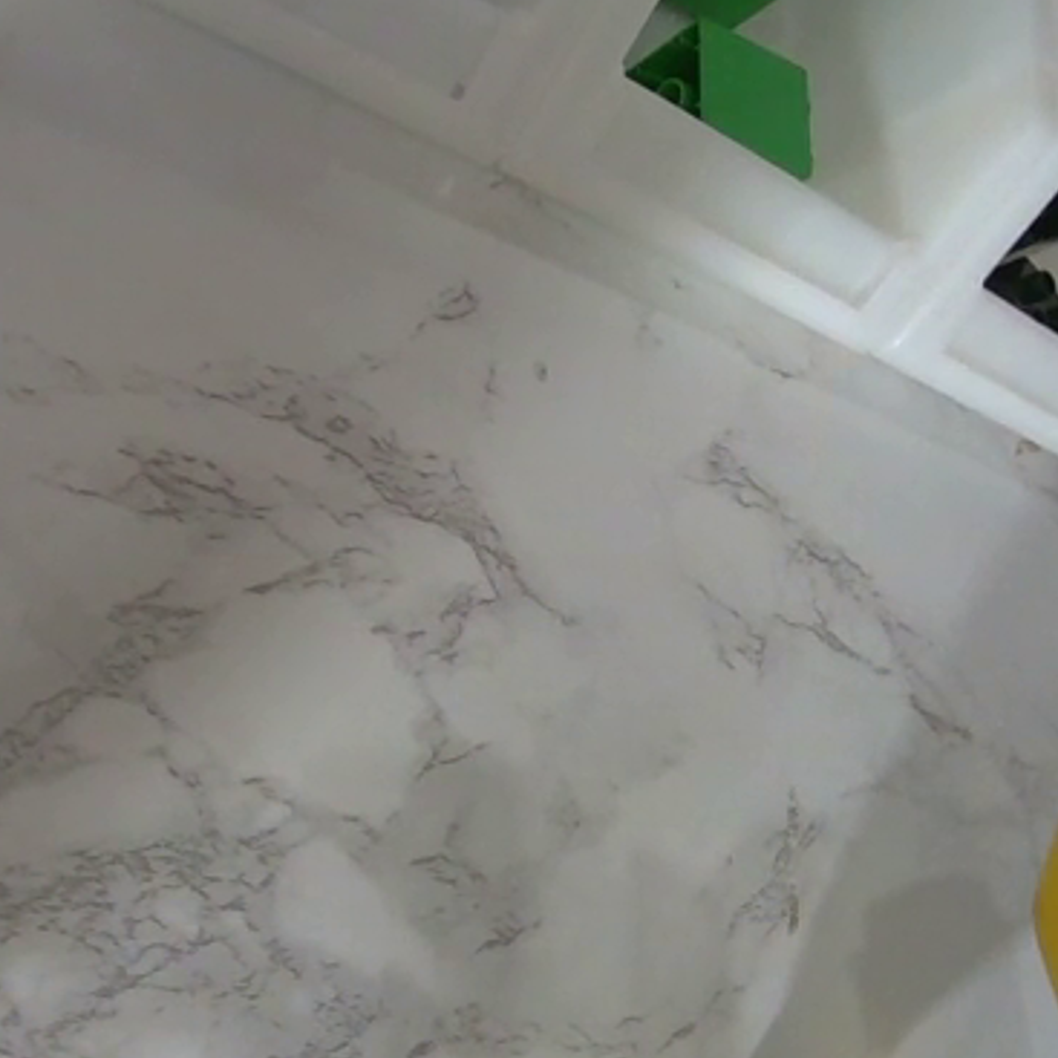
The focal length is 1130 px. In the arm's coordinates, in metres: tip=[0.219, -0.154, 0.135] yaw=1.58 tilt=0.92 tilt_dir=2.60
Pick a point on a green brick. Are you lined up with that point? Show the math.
Green brick: at (710, 73)
Spot straight below the gripper: (72, 804)
Error right in the image ≈ 0.128 m
Error up in the image ≈ 0.172 m
Image right, in the arm's axes = (cos(yaw), sin(yaw)) = (cos(1.58), sin(1.58)) = (-0.009, 1.000)
Image up, in the arm's axes = (-sin(yaw), cos(yaw)) = (-1.000, -0.009)
Move = error right × image right + error up × image up = 0.128 × (-0.009, 1.000) + 0.172 × (-1.000, -0.009) = (-0.173, 0.126) m
Goal = tip + move = (0.219, -0.154) + (-0.173, 0.126) = (0.046, -0.028) m
Distance to move = √((-0.173)² + 0.126²) = 0.214 m
Lined up (within 0.02 m)? 0.214 ≥ 0.02, so no
